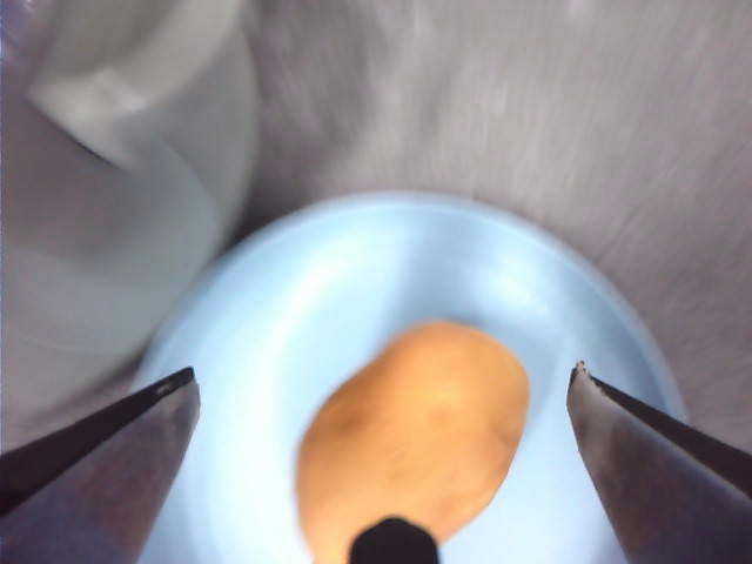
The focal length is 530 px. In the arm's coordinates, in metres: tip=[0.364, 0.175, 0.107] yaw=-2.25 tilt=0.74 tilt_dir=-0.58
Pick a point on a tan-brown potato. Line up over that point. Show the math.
Tan-brown potato: at (414, 441)
Going straight down, the gripper lands at: (392, 400)
Offset right in the image ≈ 0.007 m
Offset up in the image ≈ -0.011 m
Image right, in the arm's axes = (cos(yaw), sin(yaw)) = (cos(-2.25), sin(-2.25)) = (-0.628, -0.778)
Image up, in the arm's axes = (-sin(yaw), cos(yaw)) = (0.778, -0.628)
Move = offset right × image right + offset up × image up = 0.007 × (-0.628, -0.778) + (-0.011) × (0.778, -0.628) = (-0.013, 0.001) m
Goal = tip + move = (0.364, 0.175) + (-0.013, 0.001) = (0.351, 0.176) m
Length of the move = √((-0.013)² + 0.001²) = 0.013 m
Already lined up (within 0.02 m)? 0.013 < 0.02, so yes
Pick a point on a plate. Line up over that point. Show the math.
Plate: at (307, 300)
Going straight down, the gripper lands at: (392, 400)
Offset right in the image ≈ -0.040 m
Offset up in the image ≈ 0.050 m
Image right, in the arm's axes = (cos(yaw), sin(yaw)) = (cos(-2.25), sin(-2.25)) = (-0.628, -0.778)
Image up, in the arm's axes = (-sin(yaw), cos(yaw)) = (0.778, -0.628)
Move = offset right × image right + offset up × image up = -0.040 × (-0.628, -0.778) + 0.050 × (0.778, -0.628) = (0.064, 0.000) m
Goal = tip + move = (0.364, 0.175) + (0.064, 0.000) = (0.428, 0.175) m
Length of the move = √(0.064² + 0.000²) = 0.064 m
Already lined up (within 0.02 m)? 0.064 ≥ 0.02, so no
